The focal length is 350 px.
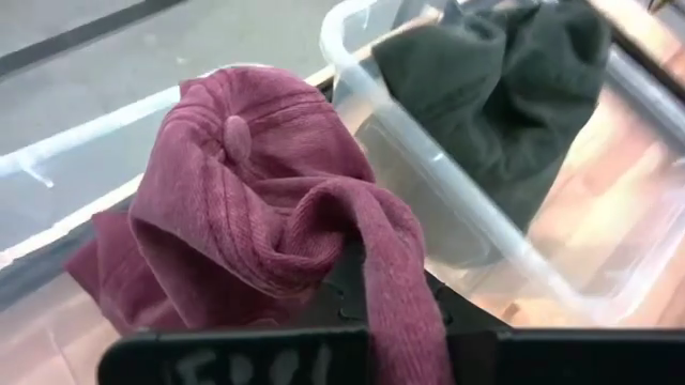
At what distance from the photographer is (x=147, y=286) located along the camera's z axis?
188 mm

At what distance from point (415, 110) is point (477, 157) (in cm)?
5.3

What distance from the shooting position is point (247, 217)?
11.7cm

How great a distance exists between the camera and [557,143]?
246mm

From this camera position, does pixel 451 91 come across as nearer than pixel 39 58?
Yes

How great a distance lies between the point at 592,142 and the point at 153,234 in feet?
1.583

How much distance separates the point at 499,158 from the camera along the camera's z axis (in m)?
0.242

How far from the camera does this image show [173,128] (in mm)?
127

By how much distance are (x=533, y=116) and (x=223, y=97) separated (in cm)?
21.2

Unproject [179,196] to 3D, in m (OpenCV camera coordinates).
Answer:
(-0.058, 0.000, 0.120)

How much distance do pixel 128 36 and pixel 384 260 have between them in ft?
5.529

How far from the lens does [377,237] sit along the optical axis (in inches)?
3.46

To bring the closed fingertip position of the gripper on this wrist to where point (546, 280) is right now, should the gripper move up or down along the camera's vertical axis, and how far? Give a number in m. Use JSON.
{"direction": "down", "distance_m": 0.028}

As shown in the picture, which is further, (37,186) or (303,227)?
(37,186)

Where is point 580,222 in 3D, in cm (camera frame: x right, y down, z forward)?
(26.1, 3.0, 38.2)

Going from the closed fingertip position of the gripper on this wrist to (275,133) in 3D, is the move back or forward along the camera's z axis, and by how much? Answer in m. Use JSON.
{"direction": "forward", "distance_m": 0.035}

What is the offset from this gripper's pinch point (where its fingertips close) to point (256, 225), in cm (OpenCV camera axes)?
(-4.0, -0.9, 0.6)

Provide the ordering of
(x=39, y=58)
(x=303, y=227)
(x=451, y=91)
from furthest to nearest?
(x=39, y=58)
(x=451, y=91)
(x=303, y=227)

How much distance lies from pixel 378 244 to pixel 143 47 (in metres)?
1.625

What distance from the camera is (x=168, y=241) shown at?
0.133 metres

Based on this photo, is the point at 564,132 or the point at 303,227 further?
the point at 564,132

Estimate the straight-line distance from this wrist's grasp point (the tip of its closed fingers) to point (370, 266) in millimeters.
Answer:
28

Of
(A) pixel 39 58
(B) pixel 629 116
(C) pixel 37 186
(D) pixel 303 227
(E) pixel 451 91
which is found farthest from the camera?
(A) pixel 39 58

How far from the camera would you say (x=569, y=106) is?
24.2cm

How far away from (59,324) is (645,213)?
59.9 centimetres

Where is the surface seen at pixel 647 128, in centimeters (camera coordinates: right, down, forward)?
(39.2, -8.7, 44.5)

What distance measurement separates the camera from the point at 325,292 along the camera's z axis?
7.1cm
